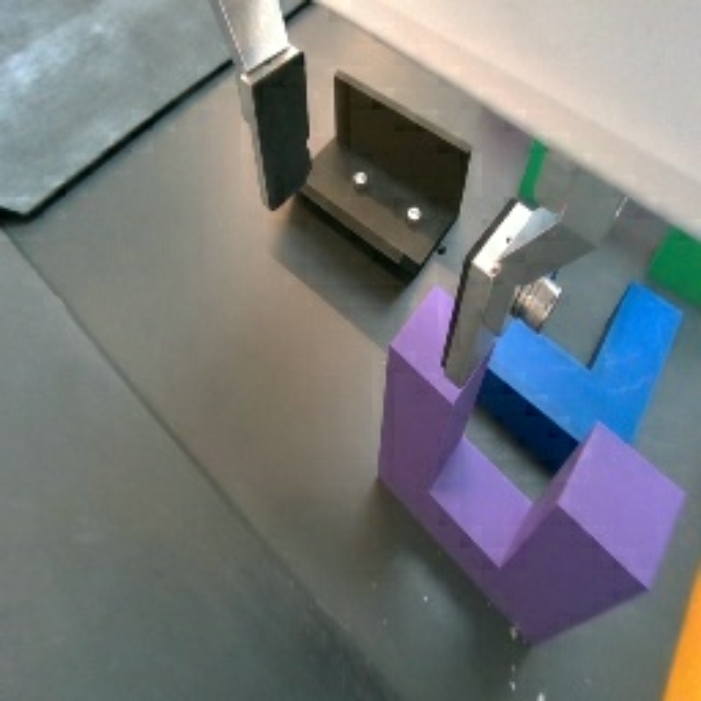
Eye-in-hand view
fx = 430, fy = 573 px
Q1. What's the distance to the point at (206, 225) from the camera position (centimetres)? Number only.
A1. 33.7

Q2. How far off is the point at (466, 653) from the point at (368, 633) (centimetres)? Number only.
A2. 4.8

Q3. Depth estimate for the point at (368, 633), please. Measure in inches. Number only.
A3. 8.4

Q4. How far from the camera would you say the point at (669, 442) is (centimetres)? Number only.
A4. 25.0

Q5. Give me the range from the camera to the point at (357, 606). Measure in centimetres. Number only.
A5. 21.8

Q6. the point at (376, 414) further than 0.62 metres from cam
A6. No

